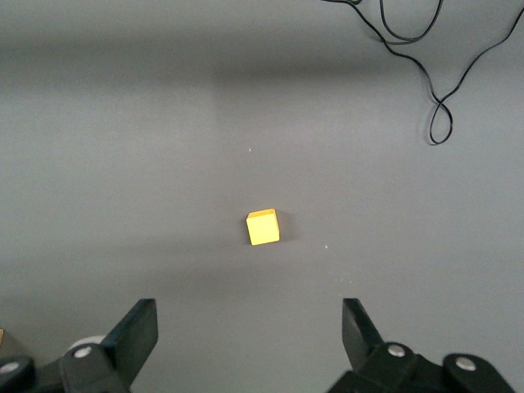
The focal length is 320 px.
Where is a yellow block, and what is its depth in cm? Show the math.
Pixel: (263, 224)
Endpoints: (248, 229), (278, 223)
Apparent span = √((278 - 248)² + (229 - 223)²) = 31 px
Physical span ≈ 5.4 cm
Distance = focal length · physical span / apparent span = 320 · 5.4 / 31 = 55.7 cm
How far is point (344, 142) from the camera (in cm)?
58.3
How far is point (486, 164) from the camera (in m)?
0.578
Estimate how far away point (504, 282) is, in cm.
61.0
